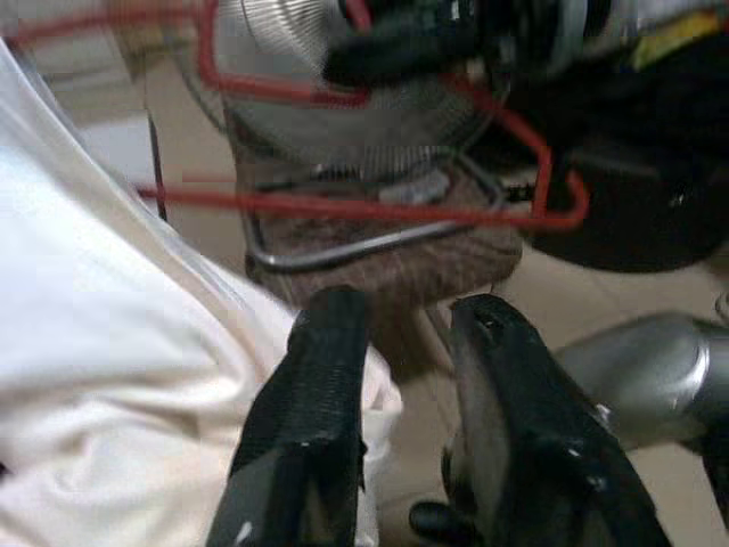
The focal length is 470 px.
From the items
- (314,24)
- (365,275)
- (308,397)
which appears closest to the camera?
(308,397)

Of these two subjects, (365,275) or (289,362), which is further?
(365,275)

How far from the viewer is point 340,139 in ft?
2.030

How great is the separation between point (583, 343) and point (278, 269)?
16.94 inches

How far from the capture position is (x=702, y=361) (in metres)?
0.291

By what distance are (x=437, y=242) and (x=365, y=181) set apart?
0.617ft

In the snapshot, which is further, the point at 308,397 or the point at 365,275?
the point at 365,275

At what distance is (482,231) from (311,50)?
0.376 m

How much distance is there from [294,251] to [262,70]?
26.7 cm

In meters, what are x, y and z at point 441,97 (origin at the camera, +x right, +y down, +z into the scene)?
(0.096, -0.228, 0.594)

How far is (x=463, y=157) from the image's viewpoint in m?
0.849

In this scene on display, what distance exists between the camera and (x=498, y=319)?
8.6 cm

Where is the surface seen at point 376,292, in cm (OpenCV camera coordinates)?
(1.3, 2.8, 69.1)

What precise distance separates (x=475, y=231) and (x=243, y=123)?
0.392 meters

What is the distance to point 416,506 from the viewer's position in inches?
31.76

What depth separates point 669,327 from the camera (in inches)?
12.52

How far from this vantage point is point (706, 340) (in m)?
0.300

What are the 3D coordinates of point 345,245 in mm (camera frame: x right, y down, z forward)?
(-33, -42, 694)

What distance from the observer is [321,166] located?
2.774ft

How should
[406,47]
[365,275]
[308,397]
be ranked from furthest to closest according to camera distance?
[365,275] → [406,47] → [308,397]

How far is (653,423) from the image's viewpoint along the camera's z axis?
0.989 feet

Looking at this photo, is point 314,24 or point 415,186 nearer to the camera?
point 314,24

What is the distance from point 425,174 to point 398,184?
0.166 ft
